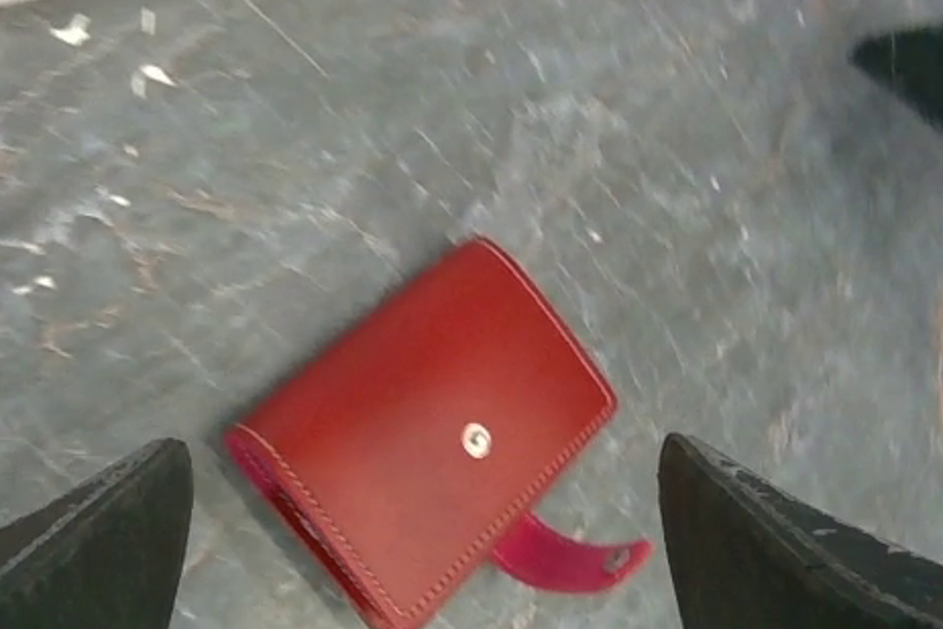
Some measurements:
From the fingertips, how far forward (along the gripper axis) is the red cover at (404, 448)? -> Approx. 0.051 m.
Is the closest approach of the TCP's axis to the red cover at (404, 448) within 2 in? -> Nope.
